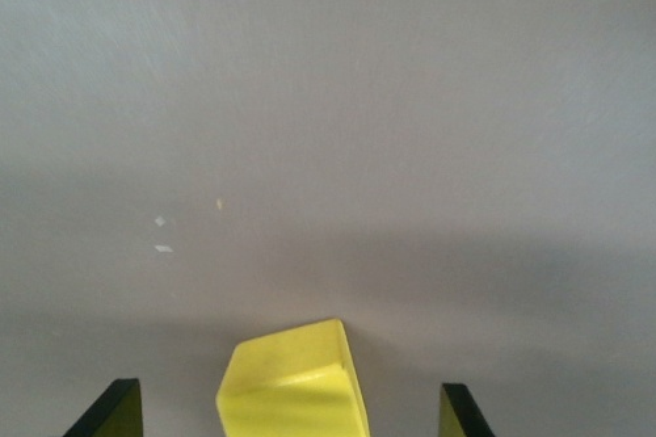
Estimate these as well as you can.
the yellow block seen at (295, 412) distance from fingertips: 0.02 m
